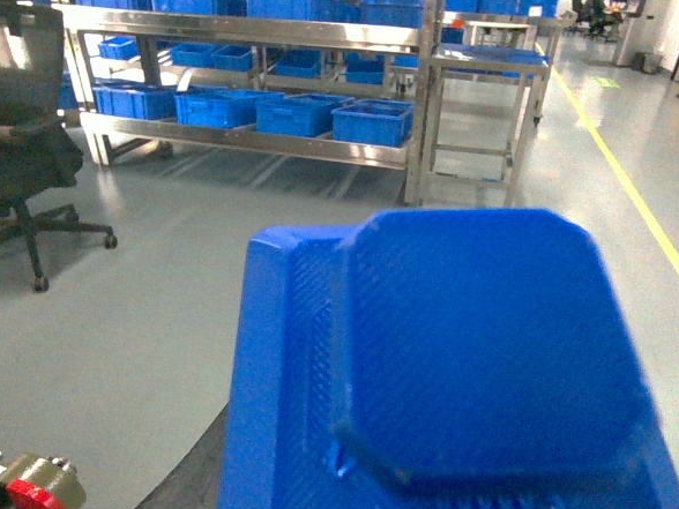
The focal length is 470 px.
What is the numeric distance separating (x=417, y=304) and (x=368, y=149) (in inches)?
93.30

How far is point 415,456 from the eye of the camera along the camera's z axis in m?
0.05

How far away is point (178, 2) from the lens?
2.27 m

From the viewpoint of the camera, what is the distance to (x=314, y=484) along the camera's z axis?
61mm

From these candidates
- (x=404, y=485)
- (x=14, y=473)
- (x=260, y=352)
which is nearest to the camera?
(x=404, y=485)

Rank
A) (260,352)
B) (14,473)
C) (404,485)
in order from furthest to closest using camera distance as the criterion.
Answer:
(14,473), (260,352), (404,485)

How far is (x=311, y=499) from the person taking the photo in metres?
0.06

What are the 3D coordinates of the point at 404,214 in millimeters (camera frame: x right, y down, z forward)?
(9, -6, 66)

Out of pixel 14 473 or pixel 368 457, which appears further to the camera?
pixel 14 473

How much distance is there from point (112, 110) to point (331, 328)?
118.71 inches

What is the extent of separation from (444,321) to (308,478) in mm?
28

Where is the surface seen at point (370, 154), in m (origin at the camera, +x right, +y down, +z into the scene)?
(0.157, -0.511, 2.376)

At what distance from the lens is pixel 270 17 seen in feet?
7.35

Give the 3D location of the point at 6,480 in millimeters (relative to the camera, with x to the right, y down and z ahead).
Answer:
(-254, 174, 363)

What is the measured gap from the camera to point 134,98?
2593 millimetres

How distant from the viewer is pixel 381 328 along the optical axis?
0.06 metres

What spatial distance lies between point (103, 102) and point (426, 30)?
1.80 meters

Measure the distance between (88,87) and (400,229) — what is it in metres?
3.18

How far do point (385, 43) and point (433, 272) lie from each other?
7.382ft

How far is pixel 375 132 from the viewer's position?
2339 millimetres

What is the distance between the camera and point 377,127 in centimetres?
232.8

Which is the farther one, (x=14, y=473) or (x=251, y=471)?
(x=14, y=473)
